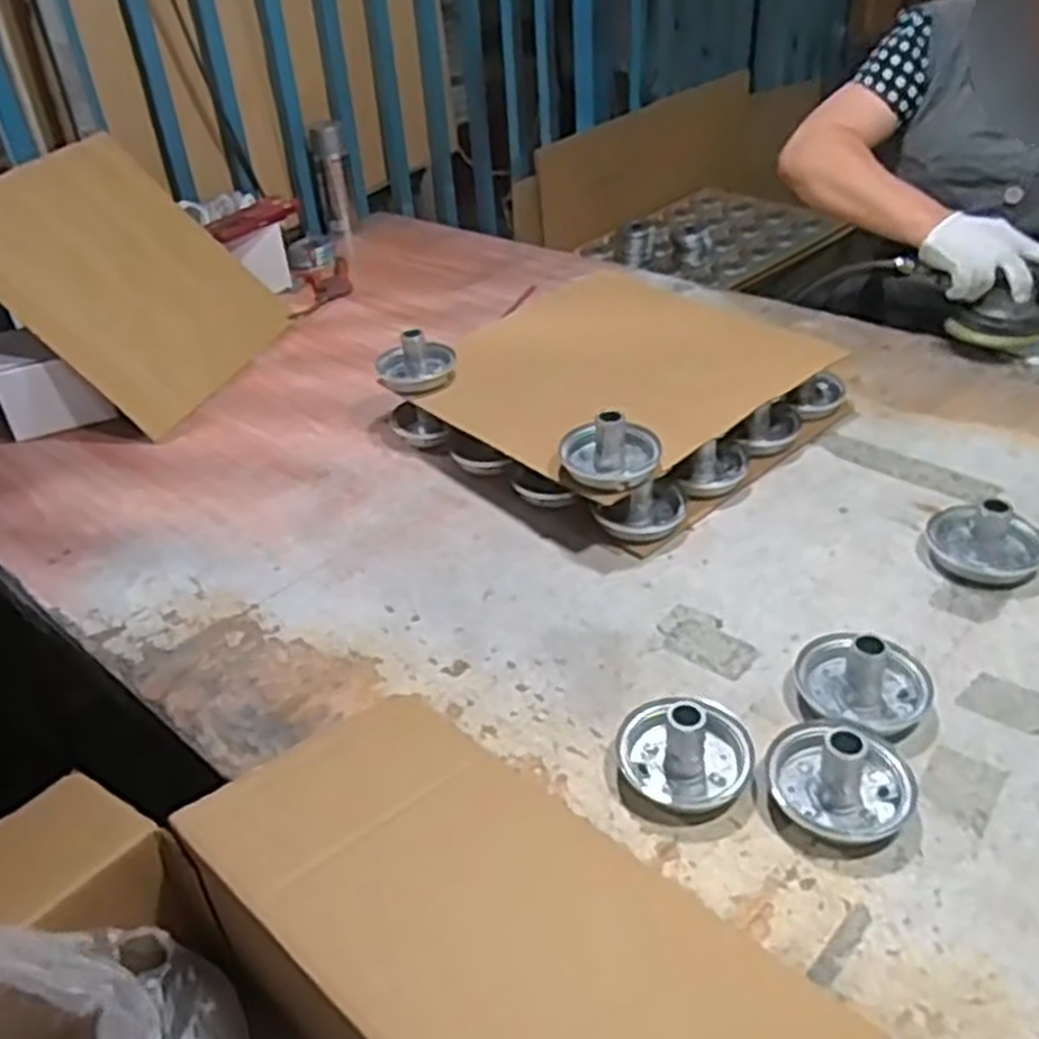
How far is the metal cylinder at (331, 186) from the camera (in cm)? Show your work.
Edge pixels: (323, 121), (347, 237)
True size ≈ 22.1 cm
Size in the image = √((347 − 323)² + (237 − 121)²) = 118 px
Focal length ≈ 910 px
Depth = focal length × true size ÷ size in the image = 910 × 22.1 ÷ 118 = 170.4 cm
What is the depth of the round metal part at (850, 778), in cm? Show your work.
Edge pixels: (766, 786), (916, 786)
True size ≈ 10.0 cm
Size in the image = 916 − 766 = 150 px
Depth = focal length × true size ÷ size in the image = 910 × 10.0 ÷ 150 = 60.7 cm
